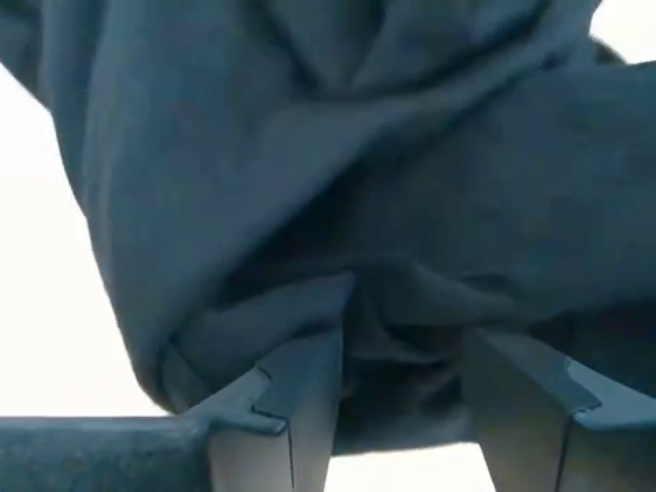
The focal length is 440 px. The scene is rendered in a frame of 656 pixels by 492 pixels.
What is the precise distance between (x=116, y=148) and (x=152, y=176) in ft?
0.039

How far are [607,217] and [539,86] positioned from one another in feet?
0.132

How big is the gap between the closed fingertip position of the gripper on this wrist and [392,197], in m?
0.032

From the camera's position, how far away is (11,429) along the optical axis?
0.037 metres

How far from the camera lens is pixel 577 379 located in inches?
2.48

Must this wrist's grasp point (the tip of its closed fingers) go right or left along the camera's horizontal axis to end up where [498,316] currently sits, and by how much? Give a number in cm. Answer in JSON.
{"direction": "right", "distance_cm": 2.3}

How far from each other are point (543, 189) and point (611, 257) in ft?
0.078

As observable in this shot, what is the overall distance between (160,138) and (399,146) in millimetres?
57

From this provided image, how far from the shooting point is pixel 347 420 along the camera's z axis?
105 mm

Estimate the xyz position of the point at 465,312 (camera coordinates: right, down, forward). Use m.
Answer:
(0.032, 0.015, 0.100)

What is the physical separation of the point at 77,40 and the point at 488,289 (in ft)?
0.417

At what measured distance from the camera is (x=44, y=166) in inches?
6.81

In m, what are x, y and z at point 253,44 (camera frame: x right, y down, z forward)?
(-0.019, -0.051, 0.113)

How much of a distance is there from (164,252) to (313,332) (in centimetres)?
3.8

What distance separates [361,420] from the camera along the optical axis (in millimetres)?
105

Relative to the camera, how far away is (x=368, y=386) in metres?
0.104

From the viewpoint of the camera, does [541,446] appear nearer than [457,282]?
Yes

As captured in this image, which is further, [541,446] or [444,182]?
[444,182]

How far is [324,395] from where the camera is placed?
7.9 centimetres

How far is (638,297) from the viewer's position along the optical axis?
0.347 feet

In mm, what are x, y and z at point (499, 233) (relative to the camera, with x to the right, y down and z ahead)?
(43, -3, 107)

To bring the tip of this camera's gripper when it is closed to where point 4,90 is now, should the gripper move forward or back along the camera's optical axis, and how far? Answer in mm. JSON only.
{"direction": "forward", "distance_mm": 64}

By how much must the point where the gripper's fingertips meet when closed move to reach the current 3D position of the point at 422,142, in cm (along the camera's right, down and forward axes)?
(0.7, -4.6, 0.2)

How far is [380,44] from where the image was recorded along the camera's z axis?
0.107m

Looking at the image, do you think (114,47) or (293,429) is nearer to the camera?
(293,429)
